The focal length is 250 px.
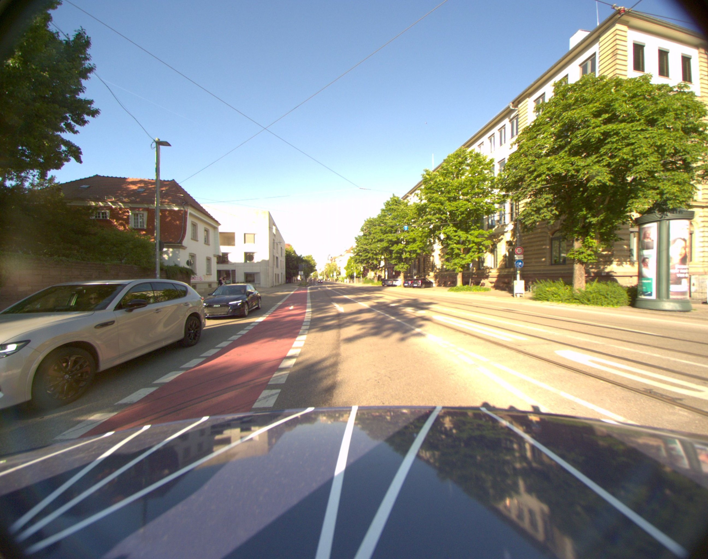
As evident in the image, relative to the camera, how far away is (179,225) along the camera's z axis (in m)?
21.2

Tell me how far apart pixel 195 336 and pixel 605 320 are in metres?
13.9

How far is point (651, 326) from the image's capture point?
329 inches

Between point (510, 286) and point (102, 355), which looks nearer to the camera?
point (102, 355)

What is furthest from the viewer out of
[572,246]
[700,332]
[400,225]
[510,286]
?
[400,225]

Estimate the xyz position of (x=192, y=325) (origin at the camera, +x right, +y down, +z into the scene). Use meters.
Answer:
(-4.04, 1.07, 6.19)

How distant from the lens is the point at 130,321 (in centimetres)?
435

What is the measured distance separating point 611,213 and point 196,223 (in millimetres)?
30804

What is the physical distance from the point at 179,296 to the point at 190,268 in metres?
20.8

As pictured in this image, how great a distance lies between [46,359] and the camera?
119 inches

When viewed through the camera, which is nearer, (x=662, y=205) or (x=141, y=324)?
(x=141, y=324)

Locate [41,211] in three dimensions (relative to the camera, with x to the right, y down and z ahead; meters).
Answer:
(-13.96, -3.17, 11.07)

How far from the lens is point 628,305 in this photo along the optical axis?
41.6 feet

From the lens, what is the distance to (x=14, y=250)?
413 inches

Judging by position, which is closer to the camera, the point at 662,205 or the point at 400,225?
the point at 662,205

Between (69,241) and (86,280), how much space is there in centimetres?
212

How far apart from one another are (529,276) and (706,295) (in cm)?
1111

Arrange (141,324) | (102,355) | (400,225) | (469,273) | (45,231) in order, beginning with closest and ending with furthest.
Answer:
(102,355)
(141,324)
(45,231)
(469,273)
(400,225)

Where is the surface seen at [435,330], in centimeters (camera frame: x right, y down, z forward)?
(250, 150, 779)

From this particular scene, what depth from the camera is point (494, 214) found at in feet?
86.6

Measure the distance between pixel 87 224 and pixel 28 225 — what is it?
247cm

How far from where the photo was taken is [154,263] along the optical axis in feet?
49.8

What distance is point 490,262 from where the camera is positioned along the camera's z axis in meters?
29.7
